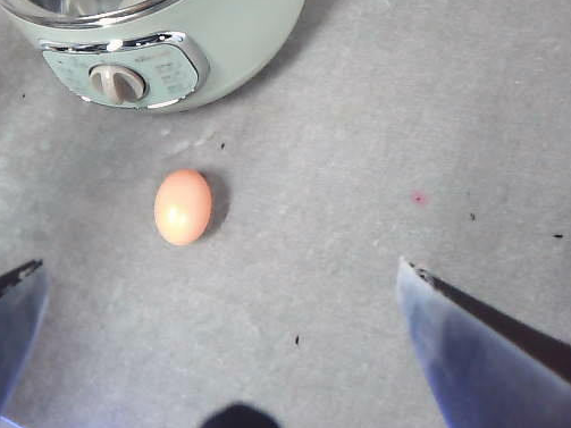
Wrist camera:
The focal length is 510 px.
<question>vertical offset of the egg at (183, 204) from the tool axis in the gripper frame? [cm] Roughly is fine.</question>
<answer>down 8 centimetres</answer>
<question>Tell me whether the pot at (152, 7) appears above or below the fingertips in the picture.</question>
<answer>above</answer>
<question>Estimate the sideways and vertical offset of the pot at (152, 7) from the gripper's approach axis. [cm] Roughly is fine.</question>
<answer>left 5 centimetres; up 5 centimetres</answer>
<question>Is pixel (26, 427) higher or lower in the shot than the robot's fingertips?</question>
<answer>lower</answer>
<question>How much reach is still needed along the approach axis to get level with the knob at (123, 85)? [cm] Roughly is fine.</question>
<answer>approximately 25 centimetres</answer>
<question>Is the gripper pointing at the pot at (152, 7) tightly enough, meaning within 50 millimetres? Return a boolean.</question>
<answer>false</answer>
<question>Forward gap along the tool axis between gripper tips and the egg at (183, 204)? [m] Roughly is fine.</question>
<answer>approximately 0.23 metres</answer>
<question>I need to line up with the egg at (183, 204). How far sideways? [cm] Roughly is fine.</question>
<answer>left 4 centimetres</answer>
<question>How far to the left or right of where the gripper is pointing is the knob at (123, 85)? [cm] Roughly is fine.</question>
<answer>left 8 centimetres</answer>
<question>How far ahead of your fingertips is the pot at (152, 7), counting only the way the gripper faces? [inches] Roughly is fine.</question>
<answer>approximately 9 inches</answer>
